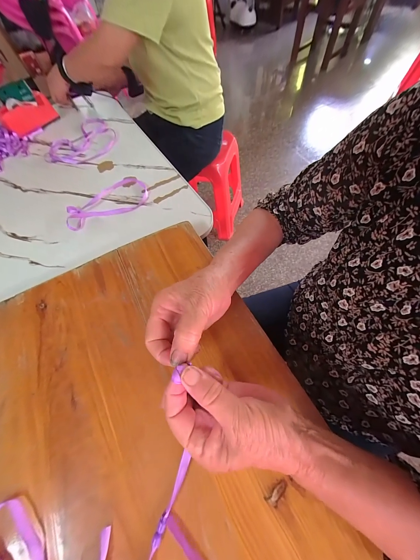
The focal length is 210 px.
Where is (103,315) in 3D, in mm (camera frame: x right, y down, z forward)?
(-162, 54, 321)

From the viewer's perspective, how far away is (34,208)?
517 millimetres

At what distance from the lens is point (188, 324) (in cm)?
18.7

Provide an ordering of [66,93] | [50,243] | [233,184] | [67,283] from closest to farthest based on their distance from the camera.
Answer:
[67,283]
[50,243]
[66,93]
[233,184]

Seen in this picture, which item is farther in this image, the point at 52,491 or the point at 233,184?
the point at 233,184

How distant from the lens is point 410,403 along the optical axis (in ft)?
0.68

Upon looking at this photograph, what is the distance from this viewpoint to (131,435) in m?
0.25

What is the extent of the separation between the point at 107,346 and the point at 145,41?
850 mm

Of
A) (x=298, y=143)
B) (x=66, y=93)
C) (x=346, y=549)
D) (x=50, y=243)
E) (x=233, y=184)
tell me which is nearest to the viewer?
(x=346, y=549)

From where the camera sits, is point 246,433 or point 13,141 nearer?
point 246,433

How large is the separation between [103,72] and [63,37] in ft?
5.06

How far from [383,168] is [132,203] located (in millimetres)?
461

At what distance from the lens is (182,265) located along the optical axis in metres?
0.36

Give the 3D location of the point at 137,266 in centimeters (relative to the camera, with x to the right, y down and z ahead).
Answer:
(-12.4, -2.3, 35.9)

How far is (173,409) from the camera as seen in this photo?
17.5 cm

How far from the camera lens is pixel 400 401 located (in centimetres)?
22.0

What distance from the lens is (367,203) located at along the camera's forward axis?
23.4 cm

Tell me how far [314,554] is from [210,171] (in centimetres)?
108.3

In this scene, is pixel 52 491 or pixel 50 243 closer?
pixel 52 491

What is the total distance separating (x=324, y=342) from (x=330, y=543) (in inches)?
7.92

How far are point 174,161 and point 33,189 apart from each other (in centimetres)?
57.4

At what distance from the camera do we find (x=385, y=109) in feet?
0.68

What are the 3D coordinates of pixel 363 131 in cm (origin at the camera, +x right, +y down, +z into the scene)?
(16.1, -15.6, 22.2)
